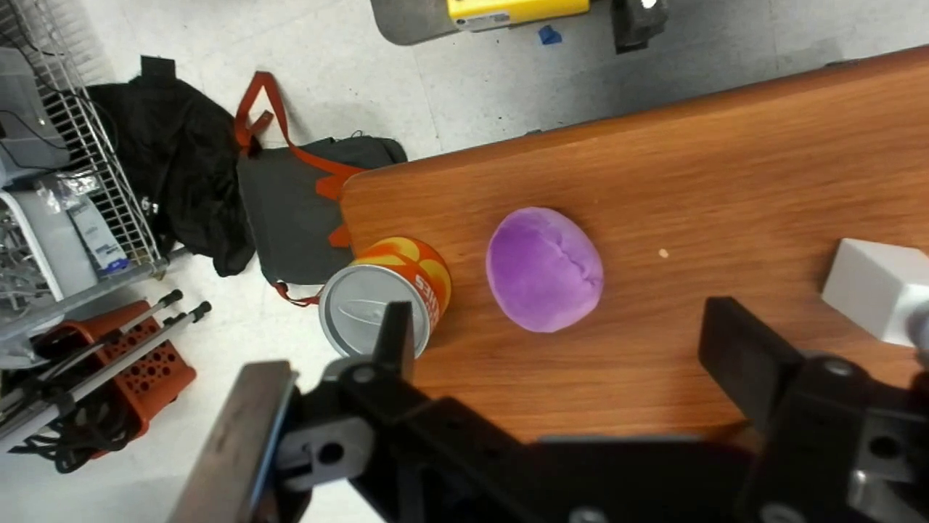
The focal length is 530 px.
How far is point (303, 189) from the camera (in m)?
1.065
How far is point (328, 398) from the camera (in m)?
0.114
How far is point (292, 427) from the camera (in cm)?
10.1
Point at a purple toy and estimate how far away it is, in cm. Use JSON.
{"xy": [543, 258], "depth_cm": 26.4}
